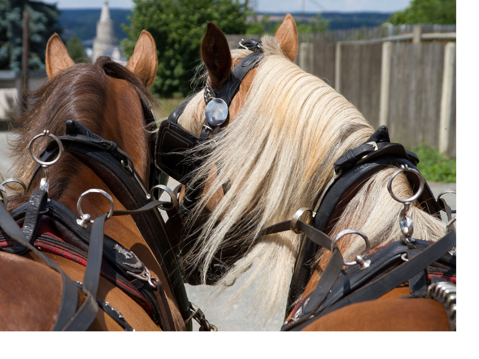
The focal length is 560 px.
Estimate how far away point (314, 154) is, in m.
1.491
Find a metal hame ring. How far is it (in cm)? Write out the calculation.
Position in the image: (350, 232)
Endpoints: (336, 236), (369, 251)
Size in pixels = √((369 − 336)² + (251 − 236)²) = 36 px
True size ≈ 8.9 cm
Depth = focal length × true size ÷ size in pixels = 560 × 8.9 ÷ 36 = 138.4 cm
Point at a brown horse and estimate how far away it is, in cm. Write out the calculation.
Position in the image: (290, 181)
Endpoints: (207, 28), (380, 330)
Size in pixels = √((380 − 207)² + (330 − 28)²) = 348 px
True size ≈ 94.7 cm
Depth = focal length × true size ÷ size in pixels = 560 × 94.7 ÷ 348 = 152.4 cm
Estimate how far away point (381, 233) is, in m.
1.414
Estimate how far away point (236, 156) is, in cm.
153.1
